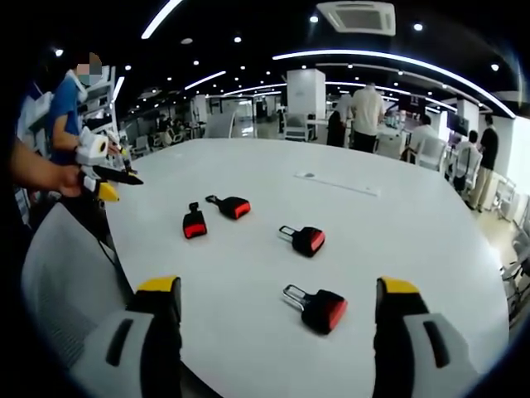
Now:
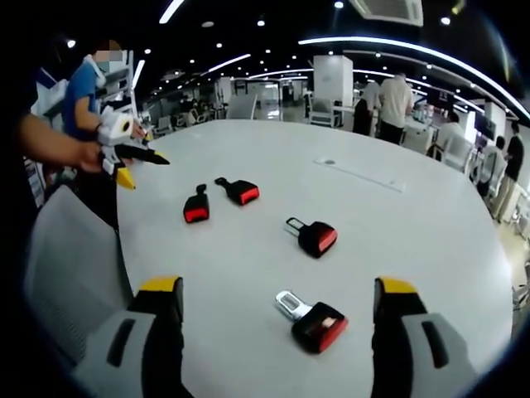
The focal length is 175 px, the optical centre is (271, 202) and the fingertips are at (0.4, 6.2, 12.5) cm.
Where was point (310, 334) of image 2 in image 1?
[318, 317]
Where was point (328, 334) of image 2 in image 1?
[333, 316]
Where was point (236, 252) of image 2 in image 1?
[237, 260]
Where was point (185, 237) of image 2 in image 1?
[186, 251]
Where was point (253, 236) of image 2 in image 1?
[251, 245]
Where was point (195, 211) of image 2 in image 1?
[194, 227]
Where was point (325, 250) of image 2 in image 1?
[317, 250]
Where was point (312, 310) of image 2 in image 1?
[316, 297]
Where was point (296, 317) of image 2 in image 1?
[303, 305]
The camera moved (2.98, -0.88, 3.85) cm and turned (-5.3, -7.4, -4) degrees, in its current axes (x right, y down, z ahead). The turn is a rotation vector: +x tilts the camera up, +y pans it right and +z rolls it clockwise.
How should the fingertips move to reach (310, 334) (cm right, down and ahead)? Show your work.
Match in image 1: (318, 317)
Lens distortion: too large to triangulate
Depth by eye ~ 13.5 cm
Right of the camera ~ 3.9 cm
Down from the camera ~ 13.2 cm
Offset = (right, down, depth) - fingertips = (3.9, 13.2, 13.5) - (0.4, 6.2, 12.5) = (3.5, 7.0, 1.0) cm
If I closed now, would that point be between the fingertips? no
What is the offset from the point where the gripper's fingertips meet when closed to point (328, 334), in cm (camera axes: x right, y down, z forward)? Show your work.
Match in image 1: (333, 316)
Lens distortion: too large to triangulate
Depth by eye ~ 13.1 cm
Right of the camera ~ 5.6 cm
Down from the camera ~ 13.2 cm
Offset = (right, down, depth) - fingertips = (5.6, 13.2, 13.1) - (0.4, 6.2, 12.5) = (5.2, 7.0, 0.6) cm
If I closed now, would that point be between the fingertips? no
